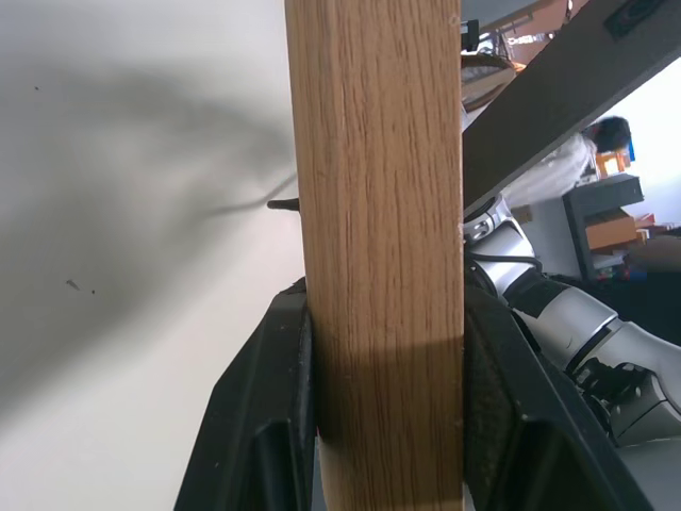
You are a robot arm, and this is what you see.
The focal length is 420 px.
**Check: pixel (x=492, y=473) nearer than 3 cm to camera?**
No.

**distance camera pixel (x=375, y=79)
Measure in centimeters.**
6.9 cm.

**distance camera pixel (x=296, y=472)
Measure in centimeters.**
6.2 cm.

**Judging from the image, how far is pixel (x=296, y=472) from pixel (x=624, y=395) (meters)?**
0.306 m.

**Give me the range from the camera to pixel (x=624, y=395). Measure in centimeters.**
28.6 cm.

